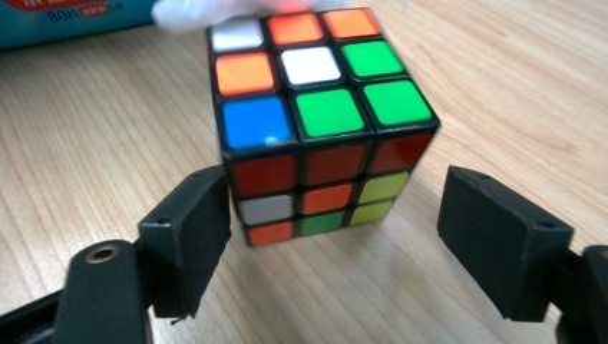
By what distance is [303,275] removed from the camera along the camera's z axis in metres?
0.110

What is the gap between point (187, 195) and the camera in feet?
0.235

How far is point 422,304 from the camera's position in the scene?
0.107 m

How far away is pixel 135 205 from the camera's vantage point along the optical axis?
122mm

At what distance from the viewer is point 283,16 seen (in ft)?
0.279

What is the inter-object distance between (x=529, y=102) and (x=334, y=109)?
153 millimetres

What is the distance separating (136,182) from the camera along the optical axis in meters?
0.128

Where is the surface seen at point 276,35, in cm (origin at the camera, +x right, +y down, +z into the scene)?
(-0.7, -3.6, 8.1)

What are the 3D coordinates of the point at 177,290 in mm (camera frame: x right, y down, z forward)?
(-26, 24, 63)

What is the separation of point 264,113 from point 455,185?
0.058m

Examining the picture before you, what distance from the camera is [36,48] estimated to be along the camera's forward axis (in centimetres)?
17.2

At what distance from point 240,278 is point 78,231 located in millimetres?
64

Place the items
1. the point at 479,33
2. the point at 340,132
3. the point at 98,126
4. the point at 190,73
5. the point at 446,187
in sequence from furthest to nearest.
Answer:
the point at 479,33
the point at 190,73
the point at 98,126
the point at 446,187
the point at 340,132

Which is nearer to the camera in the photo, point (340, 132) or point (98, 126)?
point (340, 132)

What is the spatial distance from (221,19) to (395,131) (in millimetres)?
54

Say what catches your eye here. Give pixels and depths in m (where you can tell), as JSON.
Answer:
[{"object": "cube", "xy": [316, 121], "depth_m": 0.067}, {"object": "wipe", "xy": [194, 10]}, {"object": "desk", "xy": [504, 79], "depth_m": 0.177}]

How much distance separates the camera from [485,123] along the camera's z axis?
15.6 centimetres

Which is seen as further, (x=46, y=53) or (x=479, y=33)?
(x=479, y=33)
